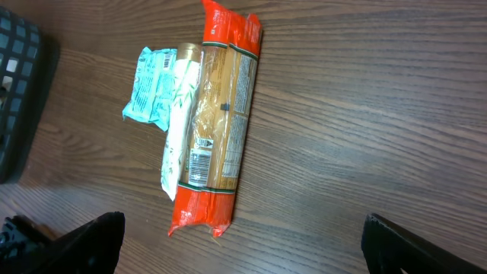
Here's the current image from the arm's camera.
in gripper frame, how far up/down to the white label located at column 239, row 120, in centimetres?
4 cm down
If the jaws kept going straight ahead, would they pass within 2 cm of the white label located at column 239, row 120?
No
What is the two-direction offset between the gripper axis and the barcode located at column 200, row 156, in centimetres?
5 cm left; 8 cm down
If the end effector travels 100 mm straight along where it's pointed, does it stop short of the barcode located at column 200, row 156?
Yes
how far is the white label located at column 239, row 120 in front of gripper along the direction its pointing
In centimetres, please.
Roughly 23 cm
